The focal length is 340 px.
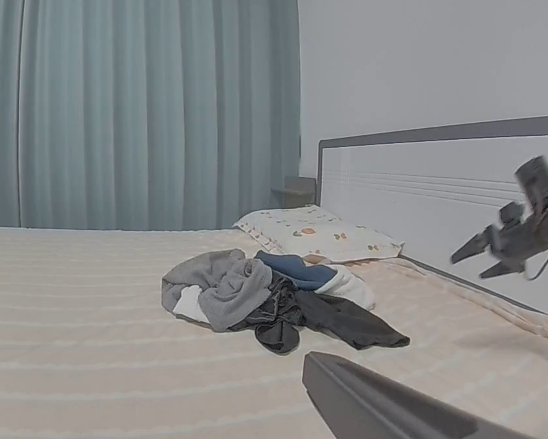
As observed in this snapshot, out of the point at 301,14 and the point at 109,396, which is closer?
the point at 109,396

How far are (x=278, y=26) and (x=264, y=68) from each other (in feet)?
0.96

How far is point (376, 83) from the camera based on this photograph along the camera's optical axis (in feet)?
4.47

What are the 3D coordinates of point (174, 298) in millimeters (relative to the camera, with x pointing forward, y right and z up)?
(731, -214, -181)

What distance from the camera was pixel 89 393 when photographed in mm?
409

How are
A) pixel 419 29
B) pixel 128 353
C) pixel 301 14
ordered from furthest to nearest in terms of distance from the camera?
pixel 301 14, pixel 419 29, pixel 128 353

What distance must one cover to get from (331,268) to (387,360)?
279mm

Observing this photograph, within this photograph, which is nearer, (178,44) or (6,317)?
(6,317)

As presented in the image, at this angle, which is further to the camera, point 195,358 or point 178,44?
point 178,44

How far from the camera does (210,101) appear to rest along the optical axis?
6.155 feet

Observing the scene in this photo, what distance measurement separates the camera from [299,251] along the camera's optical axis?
1.16 m

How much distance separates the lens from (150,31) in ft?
5.53

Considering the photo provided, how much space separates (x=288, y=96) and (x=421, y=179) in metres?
1.16

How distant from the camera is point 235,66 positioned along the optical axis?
190.0cm

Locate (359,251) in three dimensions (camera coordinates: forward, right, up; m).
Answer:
(1.217, 0.295, -0.108)

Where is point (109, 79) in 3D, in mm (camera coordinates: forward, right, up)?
(1646, -882, 799)

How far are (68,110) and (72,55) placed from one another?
0.34m

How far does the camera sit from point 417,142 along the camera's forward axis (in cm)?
115.1

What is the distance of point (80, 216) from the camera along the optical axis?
1.71 metres

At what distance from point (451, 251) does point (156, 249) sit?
99.3cm

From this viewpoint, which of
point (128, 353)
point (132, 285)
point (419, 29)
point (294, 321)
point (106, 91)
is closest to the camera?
point (128, 353)

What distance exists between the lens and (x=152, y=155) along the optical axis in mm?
1805

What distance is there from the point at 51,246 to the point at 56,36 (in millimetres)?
1297
